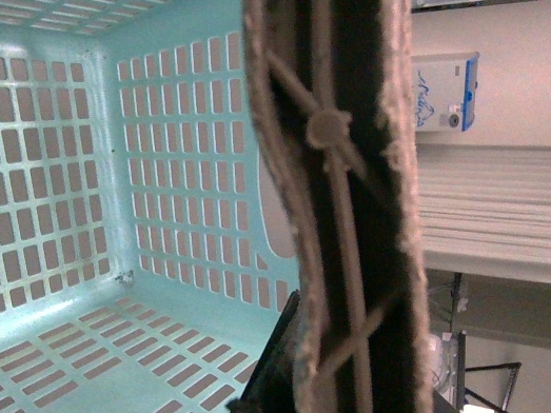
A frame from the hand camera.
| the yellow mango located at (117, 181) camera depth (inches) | not found |
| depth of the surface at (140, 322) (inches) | 12.8 |
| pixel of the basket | (48, 169) |
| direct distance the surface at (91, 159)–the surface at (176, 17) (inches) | 5.2 |
